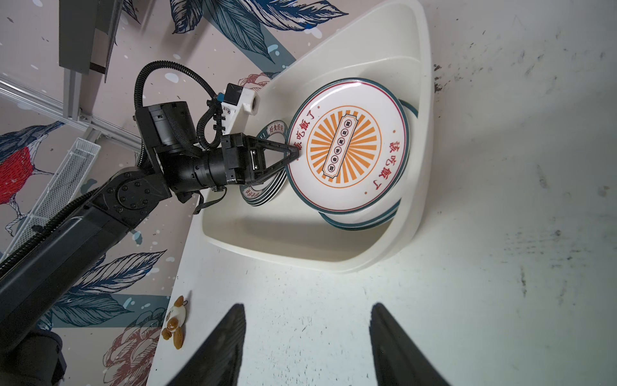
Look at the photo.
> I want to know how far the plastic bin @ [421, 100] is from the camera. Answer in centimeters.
The distance between the lens and the plastic bin @ [421, 100] is 19.0 cm.
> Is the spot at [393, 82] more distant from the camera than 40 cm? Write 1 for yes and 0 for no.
0
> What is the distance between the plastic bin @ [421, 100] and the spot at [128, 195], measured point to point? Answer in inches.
Going straight from the plastic bin @ [421, 100] to the spot at [128, 195] covers 13.8 in.
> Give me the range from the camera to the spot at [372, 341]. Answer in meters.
In camera coordinates, the spot at [372, 341] has a depth of 0.093 m.
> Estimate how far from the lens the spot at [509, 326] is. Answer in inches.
The spot at [509, 326] lies at roughly 6.8 in from the camera.
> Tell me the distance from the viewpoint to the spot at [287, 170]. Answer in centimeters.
From where the picture was taken, the spot at [287, 170] is about 34.6 cm away.
